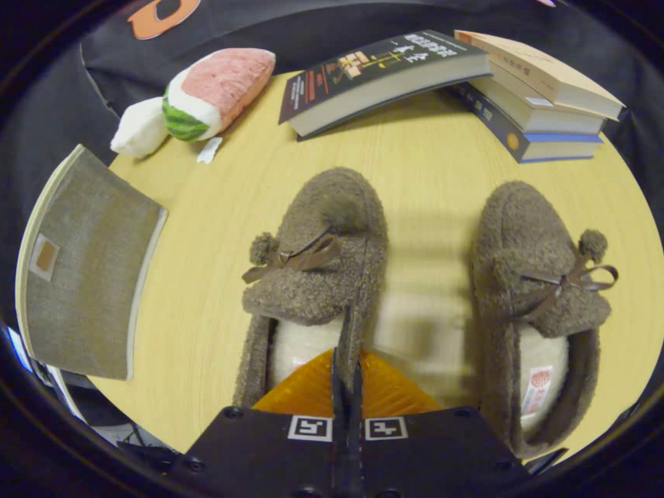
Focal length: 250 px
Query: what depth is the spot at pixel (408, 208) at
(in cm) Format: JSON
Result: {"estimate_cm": 21.2}
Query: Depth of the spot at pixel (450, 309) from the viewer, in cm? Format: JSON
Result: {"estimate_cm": 16.4}
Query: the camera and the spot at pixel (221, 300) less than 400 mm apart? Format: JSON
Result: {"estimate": true}
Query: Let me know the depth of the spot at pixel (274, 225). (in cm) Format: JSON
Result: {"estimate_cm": 23.3}
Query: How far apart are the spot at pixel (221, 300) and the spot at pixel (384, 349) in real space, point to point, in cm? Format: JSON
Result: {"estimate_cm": 14.8}
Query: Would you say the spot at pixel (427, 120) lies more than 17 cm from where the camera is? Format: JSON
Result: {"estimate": true}
